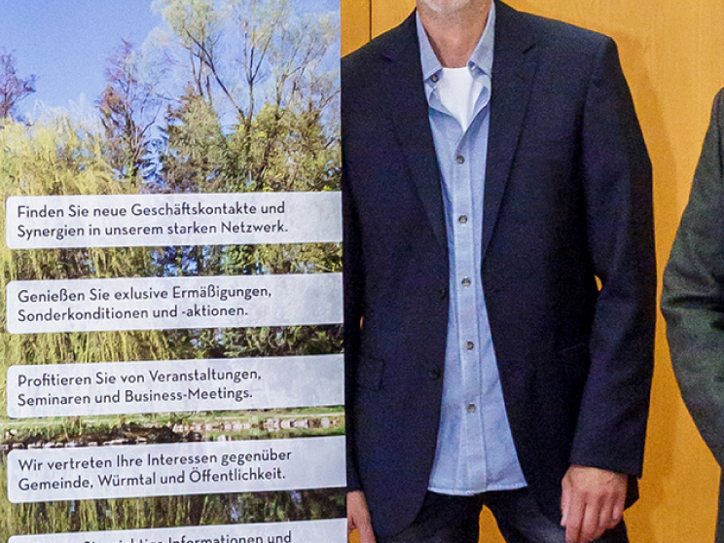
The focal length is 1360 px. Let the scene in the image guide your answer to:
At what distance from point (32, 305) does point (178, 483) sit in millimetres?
418

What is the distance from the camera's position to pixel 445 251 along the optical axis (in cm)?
248

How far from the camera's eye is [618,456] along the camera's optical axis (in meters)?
2.41

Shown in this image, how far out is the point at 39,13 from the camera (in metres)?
2.40

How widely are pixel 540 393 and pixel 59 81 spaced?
1.01 m

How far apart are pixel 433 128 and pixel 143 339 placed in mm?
650

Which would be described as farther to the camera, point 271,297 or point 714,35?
point 714,35

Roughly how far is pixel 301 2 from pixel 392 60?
0.20 metres

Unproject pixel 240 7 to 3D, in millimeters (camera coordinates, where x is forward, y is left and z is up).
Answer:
(2504, 222, 481)

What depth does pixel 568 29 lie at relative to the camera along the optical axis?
2553 mm

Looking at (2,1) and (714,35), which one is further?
(714,35)

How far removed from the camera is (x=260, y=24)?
8.24ft

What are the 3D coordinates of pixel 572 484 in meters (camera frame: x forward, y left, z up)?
(2.42, -0.36, -0.37)

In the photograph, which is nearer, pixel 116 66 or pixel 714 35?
pixel 116 66

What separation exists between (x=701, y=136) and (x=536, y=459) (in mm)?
1018

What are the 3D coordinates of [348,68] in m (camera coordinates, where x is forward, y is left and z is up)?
(2.63, 0.03, 0.38)

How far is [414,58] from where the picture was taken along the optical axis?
256 cm

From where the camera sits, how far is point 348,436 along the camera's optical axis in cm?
256

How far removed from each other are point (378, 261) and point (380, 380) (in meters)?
0.22

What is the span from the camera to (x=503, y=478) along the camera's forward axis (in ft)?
8.03

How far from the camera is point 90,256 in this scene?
2.41 metres
